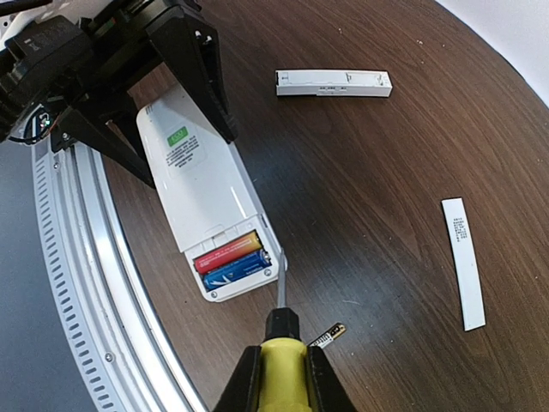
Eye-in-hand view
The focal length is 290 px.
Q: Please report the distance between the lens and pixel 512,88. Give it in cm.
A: 37.2
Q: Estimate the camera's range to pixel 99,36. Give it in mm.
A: 113
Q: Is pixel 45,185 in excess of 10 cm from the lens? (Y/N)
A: Y
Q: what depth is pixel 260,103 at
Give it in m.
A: 0.358
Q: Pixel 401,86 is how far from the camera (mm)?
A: 365
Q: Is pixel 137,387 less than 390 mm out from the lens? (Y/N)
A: Y
